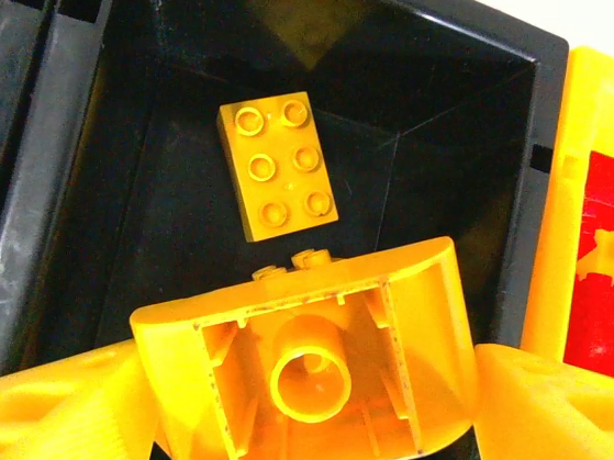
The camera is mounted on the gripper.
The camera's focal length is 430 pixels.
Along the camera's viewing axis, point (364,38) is 4.7 inches out.
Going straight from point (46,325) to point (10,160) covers 1.4 inches.
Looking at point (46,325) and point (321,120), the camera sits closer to point (46,325).
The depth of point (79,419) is 2.6 inches.
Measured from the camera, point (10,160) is 3.2 inches away.
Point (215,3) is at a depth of 4.5 inches.
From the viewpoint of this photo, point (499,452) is 3.2 inches away.
